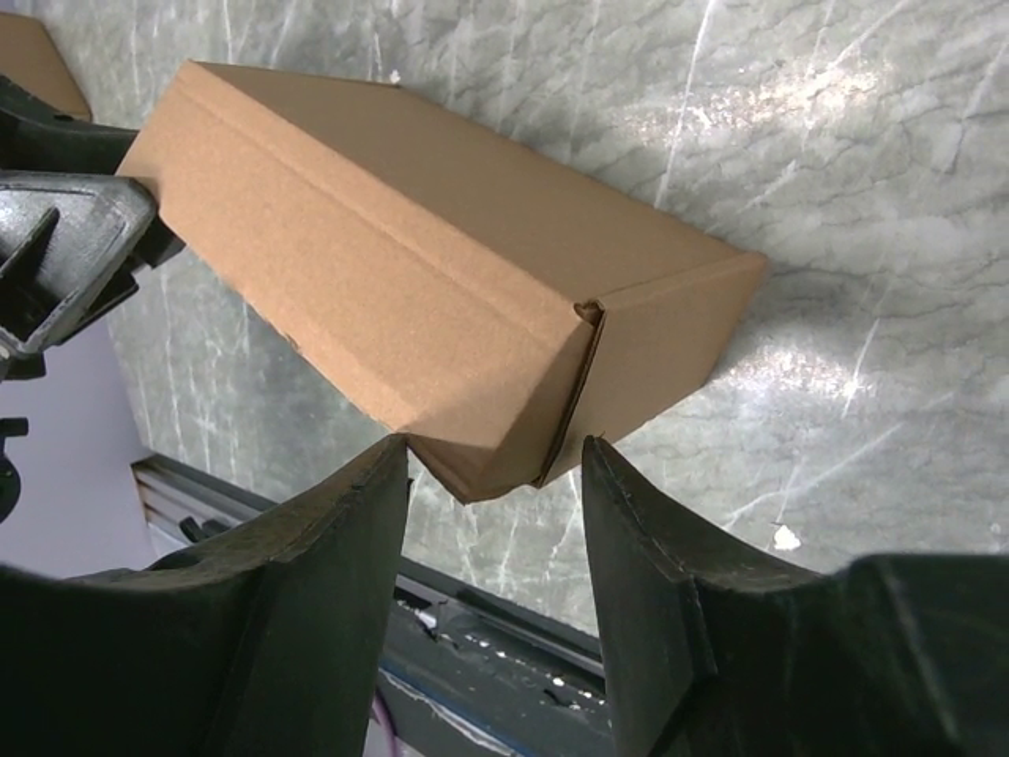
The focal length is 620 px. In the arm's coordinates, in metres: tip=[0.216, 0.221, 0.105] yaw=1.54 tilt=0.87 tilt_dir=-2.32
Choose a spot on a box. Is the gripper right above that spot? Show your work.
Box: pixel (495, 303)
Where the gripper would land: (494, 452)
Offset right in the picture: about 0.001 m
Offset up in the picture: about 0.037 m
Picture right, in the arm's axes = (cos(yaw), sin(yaw)) = (cos(1.54), sin(1.54)) = (0.031, 1.000)
Picture up, in the arm's axes = (-sin(yaw), cos(yaw)) = (-1.000, 0.031)
Move = offset right * picture right + offset up * picture up = 0.001 * (0.031, 1.000) + 0.037 * (-1.000, 0.031) = (-0.037, 0.002) m
New position = tip + move = (0.216, 0.221) + (-0.037, 0.002) = (0.179, 0.223) m
Length of the move = sqrt((-0.037)^2 + 0.002^2) = 0.037 m
Lined up (within 0.02 m)? 0.037 >= 0.02, so no
